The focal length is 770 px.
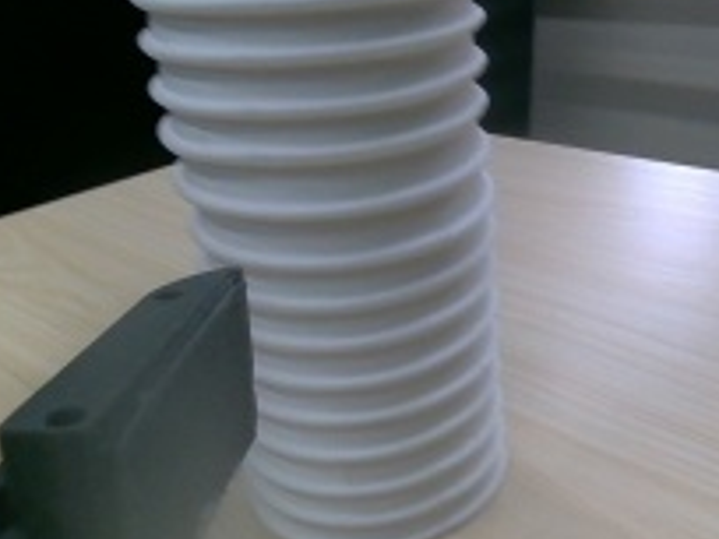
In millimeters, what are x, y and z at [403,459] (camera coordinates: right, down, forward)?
(13, 54, 219)

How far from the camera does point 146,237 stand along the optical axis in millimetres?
499

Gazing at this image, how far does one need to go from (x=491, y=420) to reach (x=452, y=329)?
0.145 feet

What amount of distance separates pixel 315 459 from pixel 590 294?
197 millimetres

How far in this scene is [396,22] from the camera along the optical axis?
172 mm

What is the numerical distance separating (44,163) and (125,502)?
4.275 ft

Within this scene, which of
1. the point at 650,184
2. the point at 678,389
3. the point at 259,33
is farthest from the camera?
the point at 650,184

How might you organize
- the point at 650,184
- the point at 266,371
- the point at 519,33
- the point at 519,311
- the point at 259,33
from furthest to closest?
the point at 519,33 → the point at 650,184 → the point at 519,311 → the point at 266,371 → the point at 259,33

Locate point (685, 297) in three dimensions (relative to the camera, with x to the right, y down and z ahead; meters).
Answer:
(0.155, 0.014, 0.348)

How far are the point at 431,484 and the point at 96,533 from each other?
166 mm

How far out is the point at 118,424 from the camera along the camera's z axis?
0.228ft

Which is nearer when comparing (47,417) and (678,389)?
(47,417)

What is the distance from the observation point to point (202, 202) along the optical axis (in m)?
0.198

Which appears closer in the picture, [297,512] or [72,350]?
[297,512]

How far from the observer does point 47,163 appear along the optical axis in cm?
127.6

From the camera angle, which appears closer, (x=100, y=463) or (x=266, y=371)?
(x=100, y=463)

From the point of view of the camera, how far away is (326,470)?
219mm

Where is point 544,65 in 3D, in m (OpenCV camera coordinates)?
(0.453, -0.500, 1.821)

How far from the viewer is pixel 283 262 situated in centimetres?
19.3

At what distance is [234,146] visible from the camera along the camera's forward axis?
18.4cm

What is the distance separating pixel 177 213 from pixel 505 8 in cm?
118.6

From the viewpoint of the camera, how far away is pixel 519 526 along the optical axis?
0.232 metres
